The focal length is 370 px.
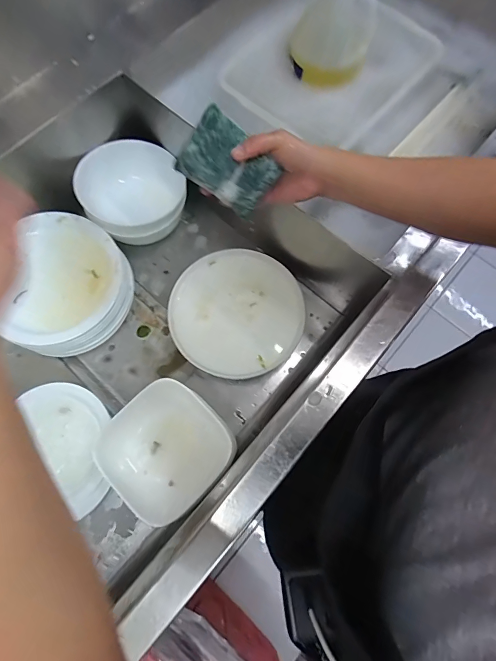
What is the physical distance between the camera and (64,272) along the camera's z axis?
0.61 meters

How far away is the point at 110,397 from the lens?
0.65 meters

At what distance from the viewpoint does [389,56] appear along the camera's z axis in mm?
700

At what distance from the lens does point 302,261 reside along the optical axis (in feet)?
2.13

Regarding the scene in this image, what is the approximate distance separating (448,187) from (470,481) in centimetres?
26.5

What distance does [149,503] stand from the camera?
0.48 meters

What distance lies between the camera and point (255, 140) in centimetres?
37.6

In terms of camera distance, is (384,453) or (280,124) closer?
(384,453)

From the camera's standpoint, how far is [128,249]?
69.4 cm

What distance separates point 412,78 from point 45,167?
2.339ft

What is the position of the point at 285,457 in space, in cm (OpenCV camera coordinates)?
(3.7, 12.9, 39.6)

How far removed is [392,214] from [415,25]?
2.014ft

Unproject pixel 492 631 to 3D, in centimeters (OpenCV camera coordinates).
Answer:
(9.3, 11.5, 15.3)

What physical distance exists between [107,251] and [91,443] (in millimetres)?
311

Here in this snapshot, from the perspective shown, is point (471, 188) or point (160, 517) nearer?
point (471, 188)

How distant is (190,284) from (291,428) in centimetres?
35.1

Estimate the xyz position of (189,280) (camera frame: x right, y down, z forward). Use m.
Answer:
(-0.107, -0.092, 0.663)

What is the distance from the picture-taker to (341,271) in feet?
2.10

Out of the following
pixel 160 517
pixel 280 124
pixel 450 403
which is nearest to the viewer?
pixel 450 403

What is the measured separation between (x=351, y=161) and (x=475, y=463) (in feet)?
1.02

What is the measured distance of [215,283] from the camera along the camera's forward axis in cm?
67.0

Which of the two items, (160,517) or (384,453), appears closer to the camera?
(384,453)

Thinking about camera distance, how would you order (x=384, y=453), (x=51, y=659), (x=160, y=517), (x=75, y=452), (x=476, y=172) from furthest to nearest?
(x=75, y=452), (x=160, y=517), (x=476, y=172), (x=384, y=453), (x=51, y=659)
